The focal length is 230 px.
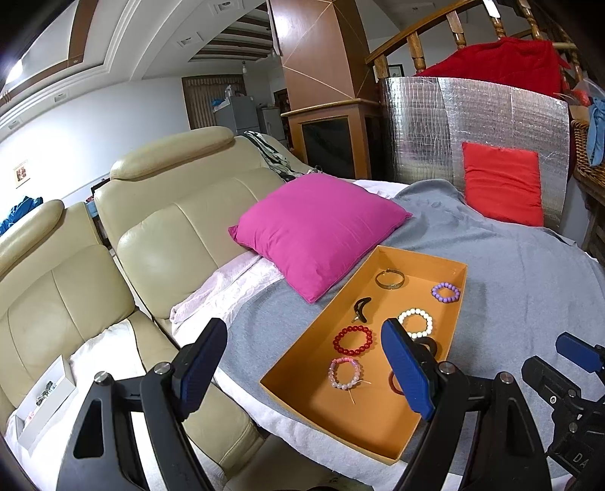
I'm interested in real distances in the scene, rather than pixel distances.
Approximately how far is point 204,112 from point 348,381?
491.4 centimetres

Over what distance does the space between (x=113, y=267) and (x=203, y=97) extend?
14.836ft

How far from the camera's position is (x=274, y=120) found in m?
4.291

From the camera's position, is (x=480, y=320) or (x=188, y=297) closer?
(x=480, y=320)

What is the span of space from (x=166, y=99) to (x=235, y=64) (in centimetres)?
180.4

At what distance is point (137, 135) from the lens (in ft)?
8.944

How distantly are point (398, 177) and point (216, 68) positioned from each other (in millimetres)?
4728

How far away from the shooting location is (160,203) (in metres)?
0.621

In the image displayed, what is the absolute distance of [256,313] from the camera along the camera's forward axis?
467 millimetres

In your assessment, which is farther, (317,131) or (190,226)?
(317,131)

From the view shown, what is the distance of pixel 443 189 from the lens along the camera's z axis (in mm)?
716

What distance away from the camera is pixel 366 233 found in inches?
20.31

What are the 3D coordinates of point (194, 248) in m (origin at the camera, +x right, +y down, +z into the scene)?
(-0.299, -0.030, 0.602)

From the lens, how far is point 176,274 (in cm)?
56.4

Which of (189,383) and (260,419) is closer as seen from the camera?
(189,383)

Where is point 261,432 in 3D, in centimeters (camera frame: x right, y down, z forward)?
(-8.4, 35.9, 37.9)

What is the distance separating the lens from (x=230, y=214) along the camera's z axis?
2.263 ft

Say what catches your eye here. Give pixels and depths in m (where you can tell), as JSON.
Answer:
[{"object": "small white box", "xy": [44, 400]}, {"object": "pink cushion", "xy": [317, 230], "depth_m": 0.501}, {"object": "red cushion", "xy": [503, 182]}, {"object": "beige leather sofa", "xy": [170, 226], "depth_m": 0.586}, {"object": "silver foil panel", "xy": [472, 113], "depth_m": 0.683}, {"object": "gold bangle", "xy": [390, 278]}]
